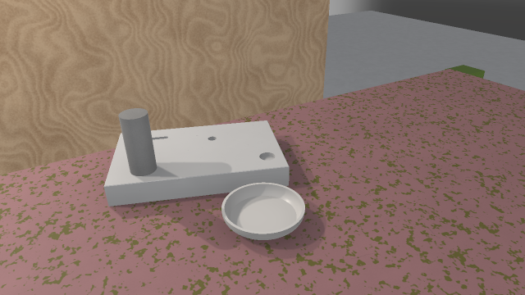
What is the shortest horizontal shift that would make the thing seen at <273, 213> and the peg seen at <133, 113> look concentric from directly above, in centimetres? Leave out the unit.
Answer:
11
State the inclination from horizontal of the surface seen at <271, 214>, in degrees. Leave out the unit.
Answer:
0
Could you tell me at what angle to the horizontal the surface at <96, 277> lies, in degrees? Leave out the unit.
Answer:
0
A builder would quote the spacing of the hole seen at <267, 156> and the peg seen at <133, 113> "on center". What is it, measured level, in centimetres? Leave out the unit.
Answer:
11
